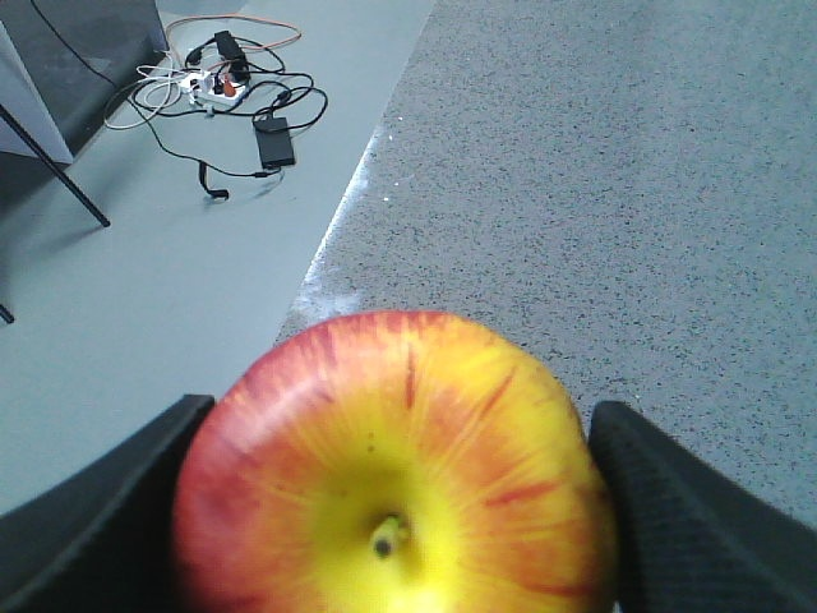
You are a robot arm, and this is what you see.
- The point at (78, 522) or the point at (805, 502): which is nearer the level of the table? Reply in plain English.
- It's the point at (805, 502).
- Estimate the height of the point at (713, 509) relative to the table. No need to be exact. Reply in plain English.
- Its height is 316 mm.
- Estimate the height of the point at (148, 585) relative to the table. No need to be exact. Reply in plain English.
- It's 298 mm up.
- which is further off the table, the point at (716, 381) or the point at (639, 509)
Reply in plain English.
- It's the point at (639, 509).
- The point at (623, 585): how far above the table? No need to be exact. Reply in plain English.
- Its height is 292 mm.
